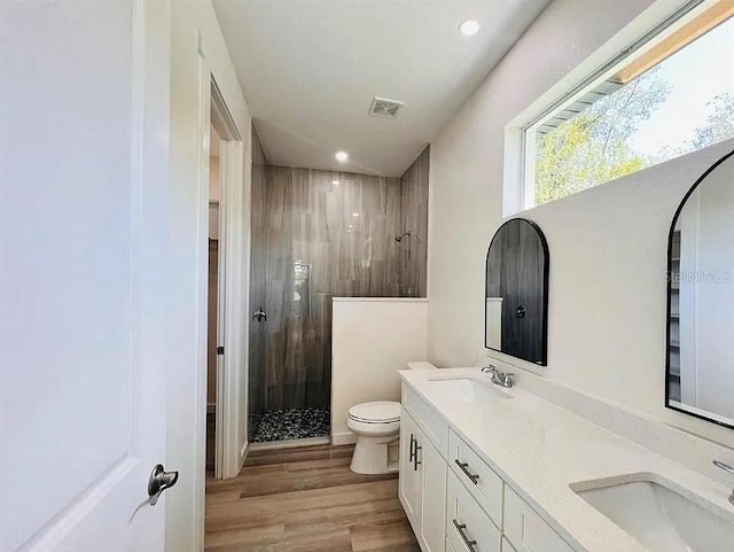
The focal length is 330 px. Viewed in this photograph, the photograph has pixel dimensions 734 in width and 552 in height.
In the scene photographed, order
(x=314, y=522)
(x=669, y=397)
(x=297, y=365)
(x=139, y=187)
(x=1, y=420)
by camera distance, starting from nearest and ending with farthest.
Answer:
(x=1, y=420) < (x=139, y=187) < (x=669, y=397) < (x=314, y=522) < (x=297, y=365)

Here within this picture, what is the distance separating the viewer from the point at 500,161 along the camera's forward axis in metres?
1.91

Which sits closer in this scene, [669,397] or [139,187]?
[139,187]

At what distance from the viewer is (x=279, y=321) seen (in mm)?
3619

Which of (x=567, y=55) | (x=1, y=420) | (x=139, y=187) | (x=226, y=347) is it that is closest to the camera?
(x=1, y=420)

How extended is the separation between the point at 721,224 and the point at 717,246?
60 mm

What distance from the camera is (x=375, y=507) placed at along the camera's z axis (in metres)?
2.00

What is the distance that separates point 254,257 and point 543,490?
2642 mm

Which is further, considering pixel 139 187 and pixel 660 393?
pixel 660 393

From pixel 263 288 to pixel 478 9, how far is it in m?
2.80

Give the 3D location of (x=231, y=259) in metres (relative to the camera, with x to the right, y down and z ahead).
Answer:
(-0.94, -0.11, 2.28)

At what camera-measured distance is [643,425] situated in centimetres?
108

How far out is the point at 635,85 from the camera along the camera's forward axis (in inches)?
50.1

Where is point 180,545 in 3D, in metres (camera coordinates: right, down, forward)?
(-0.74, 1.07, 1.31)

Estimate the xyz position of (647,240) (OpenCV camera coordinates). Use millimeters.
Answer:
(942, -119, 1104)

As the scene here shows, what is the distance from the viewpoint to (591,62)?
1355 millimetres

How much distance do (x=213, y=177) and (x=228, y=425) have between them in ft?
7.09

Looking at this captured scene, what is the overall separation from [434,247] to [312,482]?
2.00 m

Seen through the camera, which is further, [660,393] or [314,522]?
[314,522]

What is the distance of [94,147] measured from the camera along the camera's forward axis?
543 millimetres

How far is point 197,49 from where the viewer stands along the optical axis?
4.55ft

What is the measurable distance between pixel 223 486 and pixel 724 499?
2.46 m

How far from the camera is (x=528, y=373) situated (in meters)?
1.63
